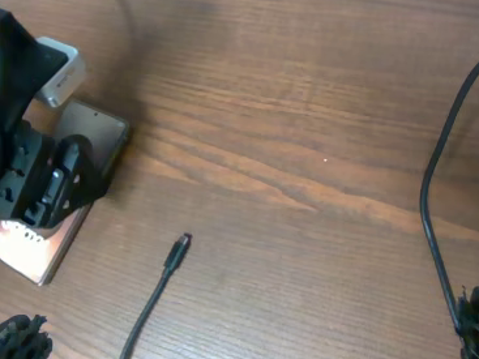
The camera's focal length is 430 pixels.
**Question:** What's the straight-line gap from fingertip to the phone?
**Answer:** roughly 32.9 centimetres

